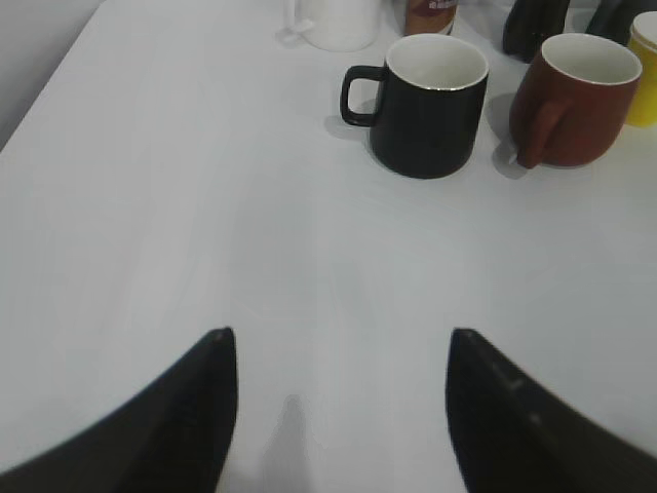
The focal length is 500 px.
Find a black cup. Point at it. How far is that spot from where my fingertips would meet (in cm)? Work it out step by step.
Where the fingertips would meet: at (338, 362), depth ~ 12.0 cm
Black cup: at (432, 77), depth ~ 44.0 cm
Ahead = object depth - fingertip depth = 44.0 - 12.0 = 32.0 cm
Right of the fingertips ~ 8.8 cm
Down from the fingertips ~ -16.3 cm
Total distance = sqrt(ahead**2 + right**2 + down**2) = sqrt(32.0**2 + 8.8**2 + (-16.3)**2) = 37.0 cm
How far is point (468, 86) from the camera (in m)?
0.367
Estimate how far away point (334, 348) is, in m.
0.315
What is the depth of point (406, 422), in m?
0.286
